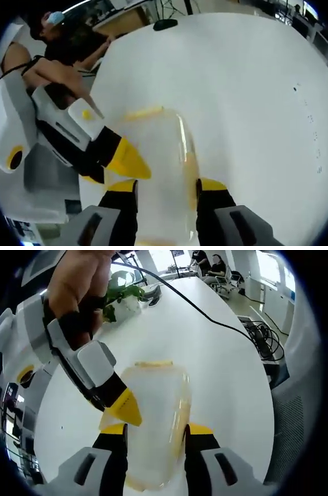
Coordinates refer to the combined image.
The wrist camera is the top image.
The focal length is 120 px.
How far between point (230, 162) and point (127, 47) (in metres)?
0.488

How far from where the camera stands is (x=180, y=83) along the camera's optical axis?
242 mm

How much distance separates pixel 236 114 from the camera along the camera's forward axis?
7.28 inches

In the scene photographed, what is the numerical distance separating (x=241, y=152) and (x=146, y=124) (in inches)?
7.15

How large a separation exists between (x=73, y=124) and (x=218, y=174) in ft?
0.636

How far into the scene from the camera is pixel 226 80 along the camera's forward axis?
0.700 ft

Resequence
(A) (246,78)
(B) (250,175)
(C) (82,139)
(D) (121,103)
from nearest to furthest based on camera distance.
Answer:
(C) (82,139) → (B) (250,175) → (A) (246,78) → (D) (121,103)

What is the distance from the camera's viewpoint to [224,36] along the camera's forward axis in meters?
0.267

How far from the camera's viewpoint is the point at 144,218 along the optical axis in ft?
0.541

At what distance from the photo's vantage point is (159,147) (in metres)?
0.207

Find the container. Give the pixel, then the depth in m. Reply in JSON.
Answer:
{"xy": [158, 176], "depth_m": 0.189}

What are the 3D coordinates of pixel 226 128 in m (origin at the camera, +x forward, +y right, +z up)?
(0.183, 0.105, -0.009)

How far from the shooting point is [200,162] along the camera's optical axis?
0.177m

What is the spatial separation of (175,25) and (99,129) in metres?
0.486

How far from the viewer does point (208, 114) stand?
20.2 cm

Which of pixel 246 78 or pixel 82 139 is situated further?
pixel 246 78

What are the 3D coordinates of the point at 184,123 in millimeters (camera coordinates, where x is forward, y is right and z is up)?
(209, 36, 0)

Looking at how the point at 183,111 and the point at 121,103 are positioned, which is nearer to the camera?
the point at 183,111
